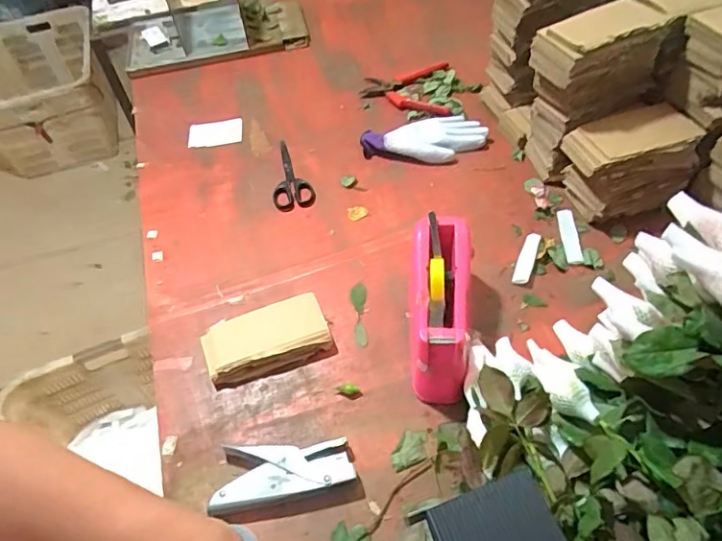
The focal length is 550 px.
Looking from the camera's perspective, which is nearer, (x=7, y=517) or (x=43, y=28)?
(x=7, y=517)

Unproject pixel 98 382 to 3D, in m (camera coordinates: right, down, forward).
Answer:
(-0.665, 0.283, 1.390)

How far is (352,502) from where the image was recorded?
572 millimetres

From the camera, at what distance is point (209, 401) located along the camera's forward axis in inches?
26.18

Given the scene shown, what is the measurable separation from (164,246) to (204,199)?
0.10m

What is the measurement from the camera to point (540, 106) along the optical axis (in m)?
0.80

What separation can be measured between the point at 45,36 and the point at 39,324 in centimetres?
117.0

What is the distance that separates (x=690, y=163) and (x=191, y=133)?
0.79m

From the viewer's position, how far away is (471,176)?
2.872 feet

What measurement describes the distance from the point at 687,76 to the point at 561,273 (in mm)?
330

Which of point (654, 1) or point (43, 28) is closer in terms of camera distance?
point (654, 1)

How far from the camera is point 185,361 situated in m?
0.70

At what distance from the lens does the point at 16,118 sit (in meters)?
1.87

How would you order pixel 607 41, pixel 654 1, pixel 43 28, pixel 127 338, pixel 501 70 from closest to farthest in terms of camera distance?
pixel 607 41
pixel 654 1
pixel 501 70
pixel 127 338
pixel 43 28

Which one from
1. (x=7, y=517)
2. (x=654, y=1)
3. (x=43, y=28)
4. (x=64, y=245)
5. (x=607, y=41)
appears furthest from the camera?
(x=43, y=28)

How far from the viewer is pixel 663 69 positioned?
2.516 feet

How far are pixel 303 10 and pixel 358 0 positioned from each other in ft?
0.58

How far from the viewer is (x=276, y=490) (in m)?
0.57

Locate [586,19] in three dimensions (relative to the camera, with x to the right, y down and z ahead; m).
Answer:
(0.299, -0.333, 0.728)

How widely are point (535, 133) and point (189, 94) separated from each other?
656 mm

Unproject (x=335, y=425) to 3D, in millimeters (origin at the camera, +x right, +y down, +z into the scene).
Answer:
(-29, 179, 633)

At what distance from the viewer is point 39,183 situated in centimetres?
209.6

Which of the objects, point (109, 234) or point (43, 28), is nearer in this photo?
point (109, 234)
